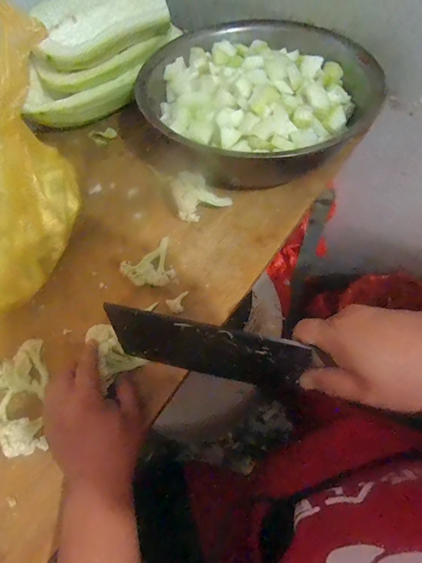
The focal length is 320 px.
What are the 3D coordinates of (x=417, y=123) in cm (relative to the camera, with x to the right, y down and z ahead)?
(39.1, -29.8, 61.2)

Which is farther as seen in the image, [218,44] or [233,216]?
[218,44]

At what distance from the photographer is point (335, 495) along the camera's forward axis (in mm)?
296

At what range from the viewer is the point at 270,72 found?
54.6cm

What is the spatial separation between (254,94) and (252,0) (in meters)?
0.252

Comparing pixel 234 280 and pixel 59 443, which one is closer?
pixel 59 443

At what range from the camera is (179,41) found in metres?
0.616

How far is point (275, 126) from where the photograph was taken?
0.498 metres

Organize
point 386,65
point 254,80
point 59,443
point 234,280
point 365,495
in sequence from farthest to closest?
1. point 386,65
2. point 254,80
3. point 234,280
4. point 59,443
5. point 365,495

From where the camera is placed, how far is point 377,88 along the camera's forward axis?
61.1 cm

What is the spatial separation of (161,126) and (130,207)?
0.143 metres

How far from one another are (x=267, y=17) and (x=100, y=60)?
329mm

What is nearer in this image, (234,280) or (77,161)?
(234,280)

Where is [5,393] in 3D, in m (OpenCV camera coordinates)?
(-0.248, 0.135, 0.392)

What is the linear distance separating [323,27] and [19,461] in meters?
0.817

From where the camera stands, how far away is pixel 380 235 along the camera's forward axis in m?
0.871

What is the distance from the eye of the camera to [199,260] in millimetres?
481

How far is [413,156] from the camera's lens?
26.13 inches

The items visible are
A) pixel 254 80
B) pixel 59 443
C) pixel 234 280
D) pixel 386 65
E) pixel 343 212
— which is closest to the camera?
pixel 59 443

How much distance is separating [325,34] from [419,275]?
24.56 inches

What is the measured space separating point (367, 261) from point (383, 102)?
1.447 ft

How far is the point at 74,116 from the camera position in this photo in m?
0.595

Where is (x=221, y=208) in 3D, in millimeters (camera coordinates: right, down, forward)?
(16, -120, 530)
